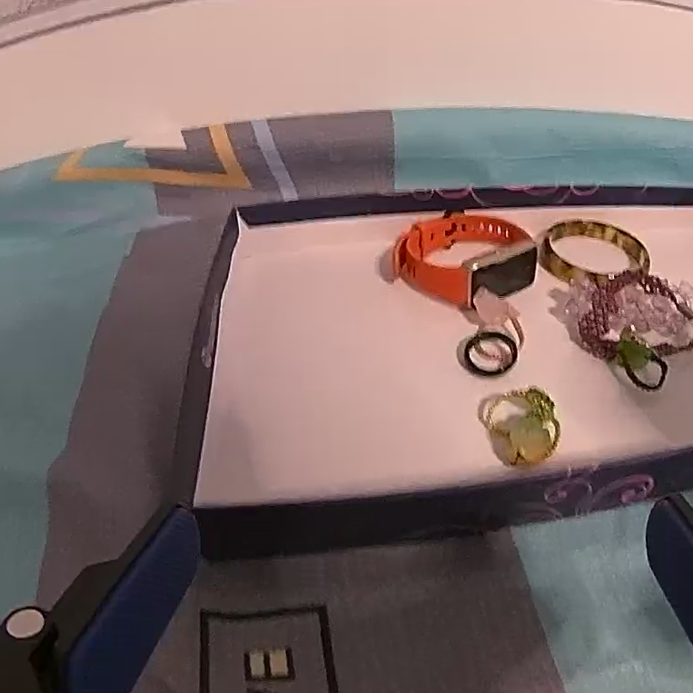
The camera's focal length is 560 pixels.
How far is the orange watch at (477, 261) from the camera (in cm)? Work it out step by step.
Actual size ≈ 7.0 cm
Edge pixels: (393, 250), (536, 269)
Size in pixels = √((536 - 393)² + (269 - 250)²) = 144 px
Depth = focal length × actual size / size in pixels = 560 × 7.0 / 144 = 27.2 cm
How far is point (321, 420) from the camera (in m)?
0.209
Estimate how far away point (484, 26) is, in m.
0.332
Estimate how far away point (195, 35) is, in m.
0.305
